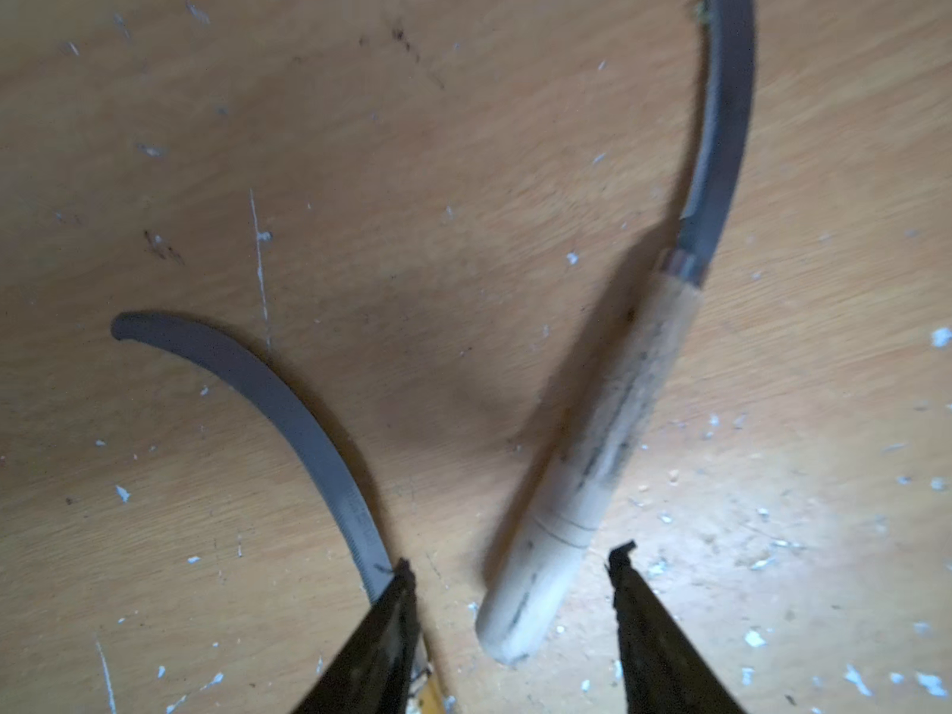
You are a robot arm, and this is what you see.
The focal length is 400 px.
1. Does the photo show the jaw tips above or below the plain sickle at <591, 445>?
In the photo, the jaw tips are below the plain sickle at <591, 445>.
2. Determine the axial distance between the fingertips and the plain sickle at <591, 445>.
4.1 cm in the pointing direction.
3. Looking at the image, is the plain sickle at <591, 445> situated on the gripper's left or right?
Right for the plain sickle at <591, 445>.
